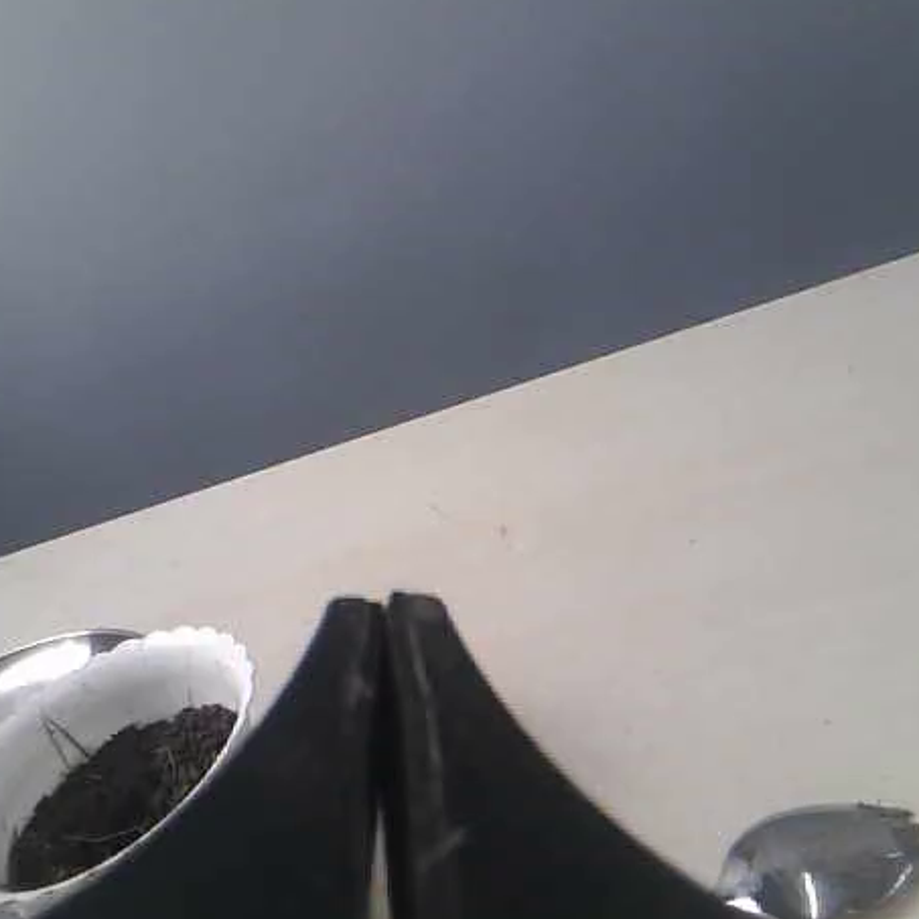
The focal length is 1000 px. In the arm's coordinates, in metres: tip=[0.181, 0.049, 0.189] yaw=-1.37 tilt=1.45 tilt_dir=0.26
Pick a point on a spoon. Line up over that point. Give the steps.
Spoon: at (832, 863)
Where the gripper would land: below the picture
Gap right in the picture ≈ 0.054 m
Gap up in the picture ≈ 0.115 m
Picture right, in the arm's axes = (cos(yaw), sin(yaw)) = (cos(-1.37), sin(-1.37)) = (0.199, -0.980)
Picture up, in the arm's axes = (-sin(yaw), cos(yaw)) = (0.980, 0.199)
Move = gap right * picture right + gap up * picture up = 0.054 * (0.199, -0.980) + 0.115 * (0.980, 0.199) = (0.123, -0.030) m
Goal = tip + move = (0.181, 0.049) + (0.123, -0.030) = (0.304, 0.019) m
Distance to move = sqrt(0.123^2 + (-0.030)^2) = 0.127 m
Lined up already (within 0.02 m)? 0.127 >= 0.02, so no
